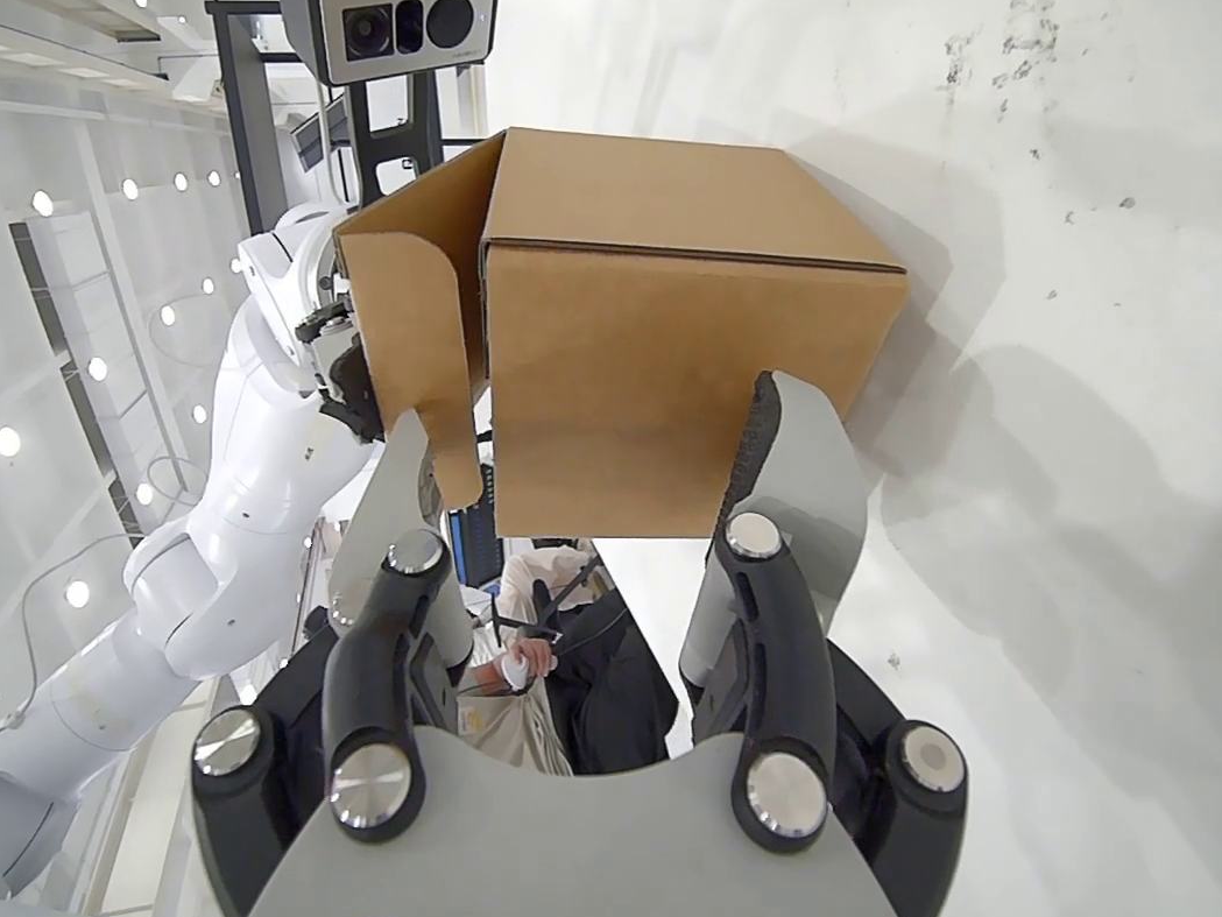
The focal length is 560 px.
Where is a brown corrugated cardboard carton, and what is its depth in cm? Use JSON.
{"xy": [623, 287], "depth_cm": 10.2}
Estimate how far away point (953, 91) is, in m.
0.11
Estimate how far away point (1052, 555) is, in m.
0.10
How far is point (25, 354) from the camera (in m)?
3.65
